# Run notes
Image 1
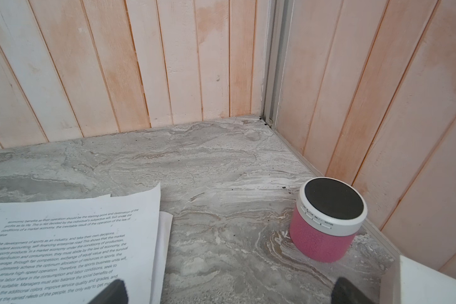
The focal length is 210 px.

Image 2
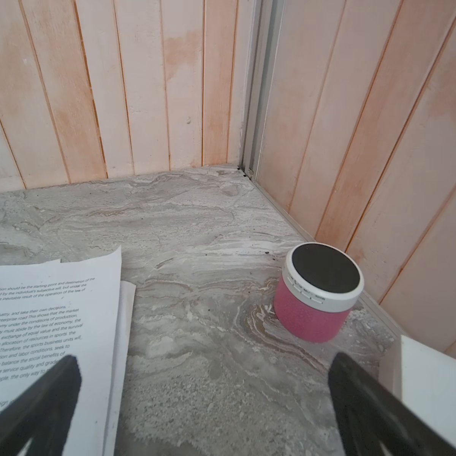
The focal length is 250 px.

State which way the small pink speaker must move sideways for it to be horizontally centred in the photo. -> left
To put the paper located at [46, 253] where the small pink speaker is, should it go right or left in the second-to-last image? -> right
